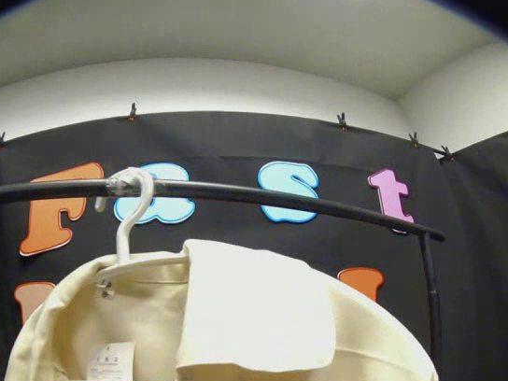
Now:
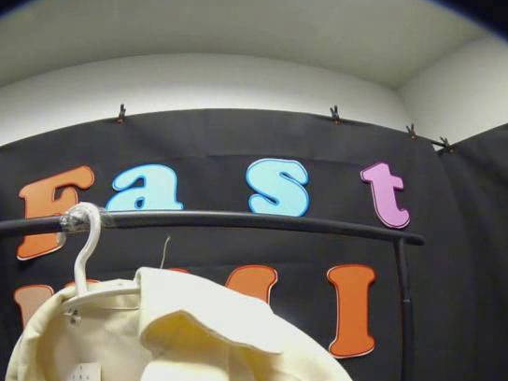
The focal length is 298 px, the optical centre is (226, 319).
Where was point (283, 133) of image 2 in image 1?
[293, 137]
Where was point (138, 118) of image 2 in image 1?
[149, 117]
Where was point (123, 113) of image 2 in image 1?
[134, 112]
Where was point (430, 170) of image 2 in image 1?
[432, 177]
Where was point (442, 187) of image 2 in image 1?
[444, 194]
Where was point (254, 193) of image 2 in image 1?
hidden
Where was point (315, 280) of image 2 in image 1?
hidden
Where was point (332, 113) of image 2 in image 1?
[339, 120]
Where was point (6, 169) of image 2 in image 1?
[11, 164]
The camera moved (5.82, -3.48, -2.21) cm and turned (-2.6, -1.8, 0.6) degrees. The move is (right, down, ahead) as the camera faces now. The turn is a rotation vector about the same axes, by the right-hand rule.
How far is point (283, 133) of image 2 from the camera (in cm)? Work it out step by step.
In image 1: (293, 137)
Lens distortion: too large to triangulate
Estimated depth ≈ 84.3 cm
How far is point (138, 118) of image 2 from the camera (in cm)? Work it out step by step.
In image 1: (149, 117)
Lens distortion: too large to triangulate
Estimated depth ≈ 82.5 cm
